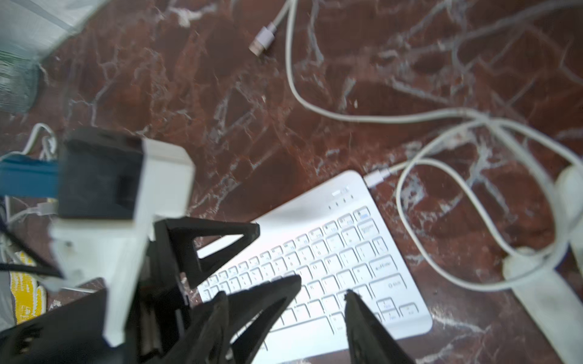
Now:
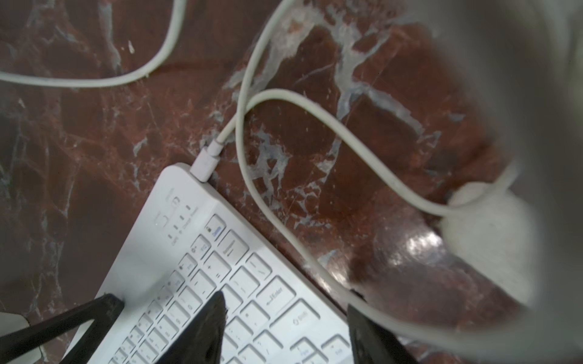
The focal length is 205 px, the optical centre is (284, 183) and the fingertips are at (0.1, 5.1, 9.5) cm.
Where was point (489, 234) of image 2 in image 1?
[530, 274]
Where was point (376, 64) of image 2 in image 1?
[495, 171]
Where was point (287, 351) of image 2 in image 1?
[374, 302]
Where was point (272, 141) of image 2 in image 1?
[419, 183]
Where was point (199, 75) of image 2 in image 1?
[391, 134]
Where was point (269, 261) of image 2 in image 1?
[388, 245]
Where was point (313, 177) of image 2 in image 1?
[435, 210]
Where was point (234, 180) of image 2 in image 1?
[384, 193]
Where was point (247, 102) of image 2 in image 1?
[418, 160]
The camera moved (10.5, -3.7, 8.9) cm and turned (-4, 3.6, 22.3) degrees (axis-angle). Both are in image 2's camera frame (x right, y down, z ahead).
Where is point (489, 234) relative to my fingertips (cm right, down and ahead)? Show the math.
Match in image 1: (530, 274)
Lens distortion: small, but non-square pixels can throw off triangulation
Depth by eye ≈ 8.0 cm
Right of the camera = (x − centre x) × depth / focal length = (489 − 284) × 8.0 / 205 = 8.0 cm
Down from the camera = (y − centre y) × depth / focal length = (234 − 183) × 8.0 / 205 = 2.0 cm
From the fingertips = (right, down, depth) − fingertips = (8.0, 2.0, 8.0) − (0.1, 5.1, 9.5) = (7.9, -3.1, -1.5) cm
If I closed now, would that point be between the fingertips? no
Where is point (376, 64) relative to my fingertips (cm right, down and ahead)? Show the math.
Match in image 1: (495, 171)
Lens distortion: small
With the camera's turn undone = (495, 171) rotated by (4, -3.6, -22.3) degrees = (452, 84)
Parallax in x = 452 − 376 = 76 px
Pixels from centre = 452 − 284 = 168 px
Depth = (focal length × move right − pixels from centre × move ahead) / parallax = (205 × 10.5 − 168 × 8.9) / 76 = (2152.5 − 1495.2) / 76 = 657.3 / 76 = 8.6 cm
Right of the camera ≈ 3.8 cm
Down from the camera ≈ -4.7 cm
From the fingertips = (right, down, depth) − fingertips = (3.8, -4.7, 8.6) − (0.1, 5.1, 9.5) = (3.7, -9.8, -0.9) cm
If I closed now, would that point be between the fingertips? no
